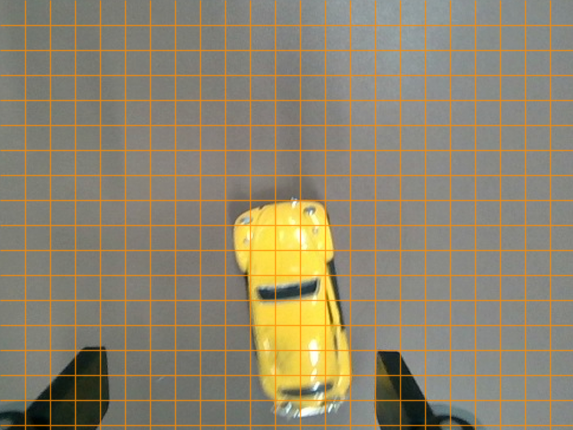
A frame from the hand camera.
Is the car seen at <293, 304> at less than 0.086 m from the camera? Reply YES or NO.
NO
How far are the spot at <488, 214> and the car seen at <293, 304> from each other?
~0.109 m
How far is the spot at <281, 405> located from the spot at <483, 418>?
~0.112 m
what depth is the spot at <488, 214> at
~0.231 m
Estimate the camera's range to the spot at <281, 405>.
~0.222 m
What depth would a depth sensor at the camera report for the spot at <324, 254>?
~0.218 m
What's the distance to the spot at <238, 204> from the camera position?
~0.234 m
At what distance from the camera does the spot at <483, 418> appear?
~0.249 m
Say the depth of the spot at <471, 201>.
~0.230 m
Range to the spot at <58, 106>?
~0.228 m
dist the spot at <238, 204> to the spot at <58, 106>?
~0.105 m
